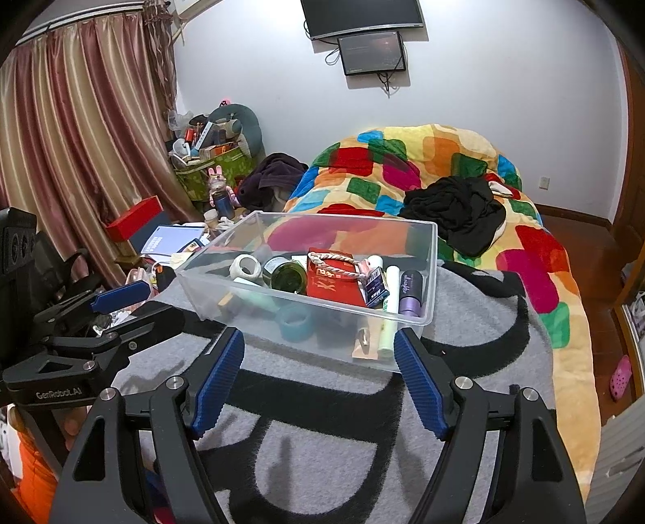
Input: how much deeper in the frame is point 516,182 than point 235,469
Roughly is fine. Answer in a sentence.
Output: The extra depth of point 516,182 over point 235,469 is 58 cm.
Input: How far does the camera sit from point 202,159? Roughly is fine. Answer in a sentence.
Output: Point 202,159 has a depth from the camera of 160 cm.
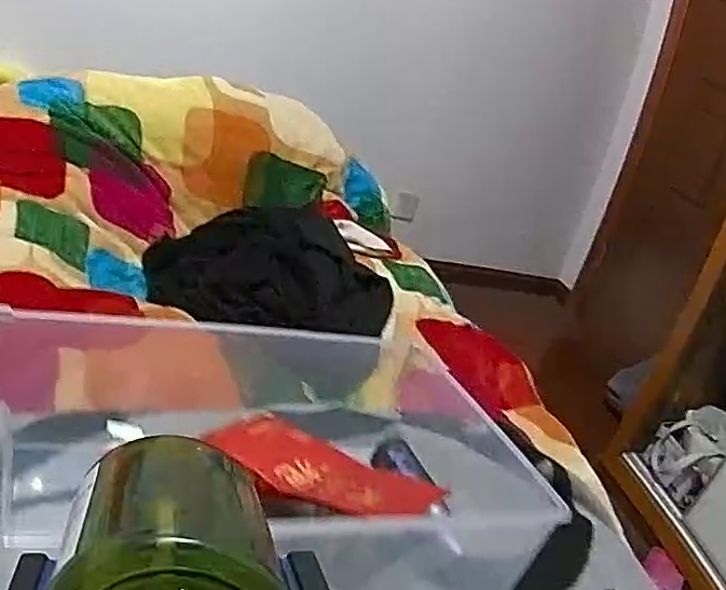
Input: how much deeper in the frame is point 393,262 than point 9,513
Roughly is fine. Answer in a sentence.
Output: The extra depth of point 393,262 over point 9,513 is 76 cm.
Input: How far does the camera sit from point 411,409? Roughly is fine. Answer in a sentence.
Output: Point 411,409 has a depth from the camera of 41 cm.
